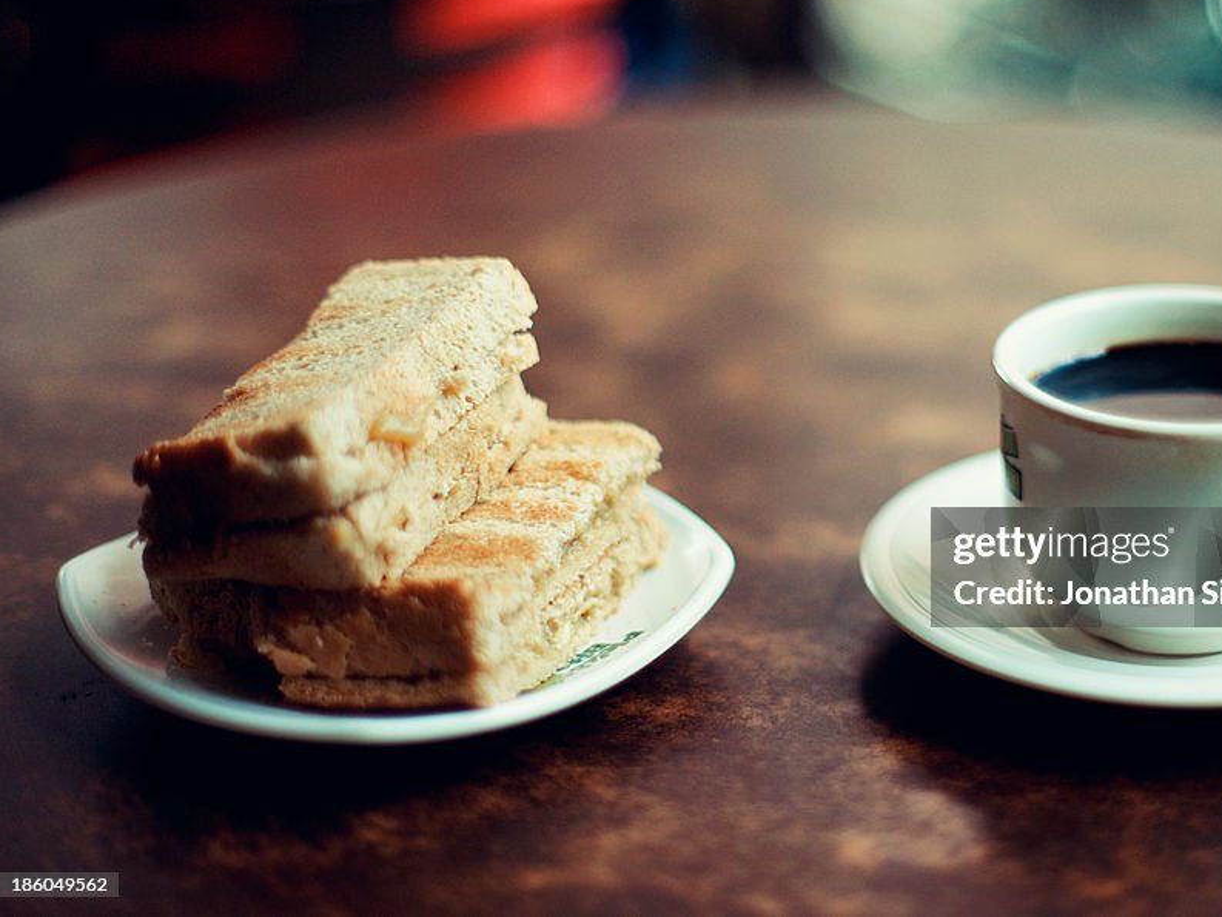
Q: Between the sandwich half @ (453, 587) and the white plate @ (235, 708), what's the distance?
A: approximately 52 millimeters
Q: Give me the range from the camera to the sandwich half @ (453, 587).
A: approximately 490 millimeters
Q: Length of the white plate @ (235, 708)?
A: approximately 138 millimeters
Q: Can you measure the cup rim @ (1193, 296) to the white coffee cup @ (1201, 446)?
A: approximately 78 millimeters
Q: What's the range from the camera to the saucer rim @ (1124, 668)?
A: approximately 516 millimeters
